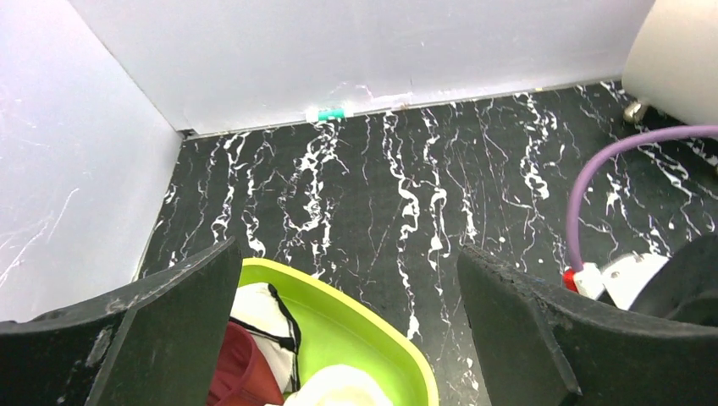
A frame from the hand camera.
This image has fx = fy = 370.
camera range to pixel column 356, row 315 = 0.36 meters
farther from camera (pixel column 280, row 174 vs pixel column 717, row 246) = Pixel column 280, row 174
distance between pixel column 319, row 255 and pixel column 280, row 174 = 0.16 meters
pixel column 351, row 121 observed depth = 0.61 meters
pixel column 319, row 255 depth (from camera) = 0.48 meters
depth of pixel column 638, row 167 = 0.47 meters
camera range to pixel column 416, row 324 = 0.41 meters
